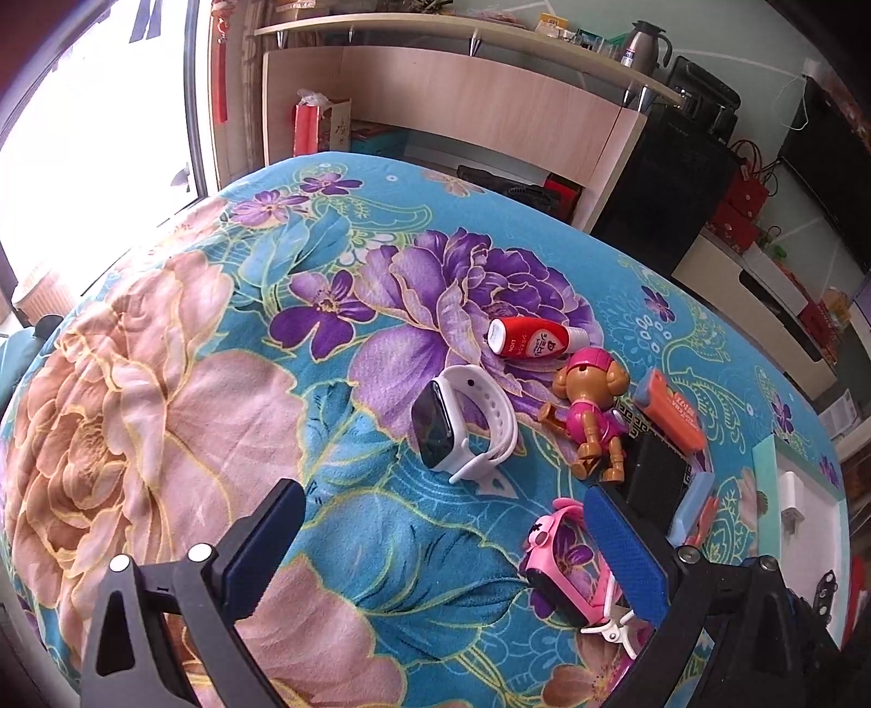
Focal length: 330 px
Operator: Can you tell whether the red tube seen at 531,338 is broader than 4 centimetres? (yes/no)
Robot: no
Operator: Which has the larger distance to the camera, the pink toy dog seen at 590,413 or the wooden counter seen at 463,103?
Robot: The wooden counter lies farther out.
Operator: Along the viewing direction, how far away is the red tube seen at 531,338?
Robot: The red tube seen at 531,338 sits about 20.2 centimetres away.
